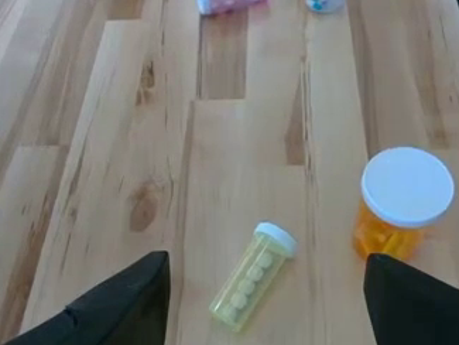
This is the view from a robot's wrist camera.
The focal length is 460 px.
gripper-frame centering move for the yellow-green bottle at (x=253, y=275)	right 1 mm, then down 87 mm
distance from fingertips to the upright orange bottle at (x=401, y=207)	139 mm
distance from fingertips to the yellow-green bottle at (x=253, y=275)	177 mm
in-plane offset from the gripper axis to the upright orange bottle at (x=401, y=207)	right 73 mm, then down 27 mm
